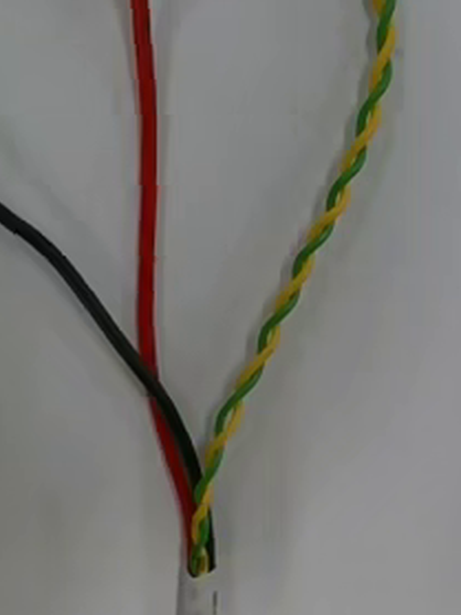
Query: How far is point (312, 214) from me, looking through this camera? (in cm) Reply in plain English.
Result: 10.8 centimetres, roughly.
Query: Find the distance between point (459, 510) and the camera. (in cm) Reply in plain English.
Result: It's about 12.1 centimetres away.
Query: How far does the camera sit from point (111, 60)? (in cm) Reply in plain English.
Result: That's 10.1 centimetres.
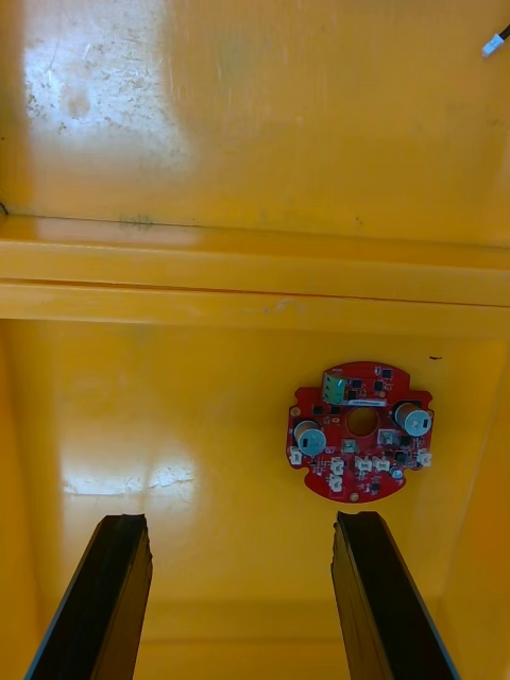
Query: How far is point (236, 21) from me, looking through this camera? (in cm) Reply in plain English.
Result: 19.5 centimetres, roughly.
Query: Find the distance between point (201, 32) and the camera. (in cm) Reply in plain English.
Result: It's about 19.6 centimetres away.
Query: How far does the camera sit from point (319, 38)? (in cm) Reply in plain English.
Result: That's 19.9 centimetres.
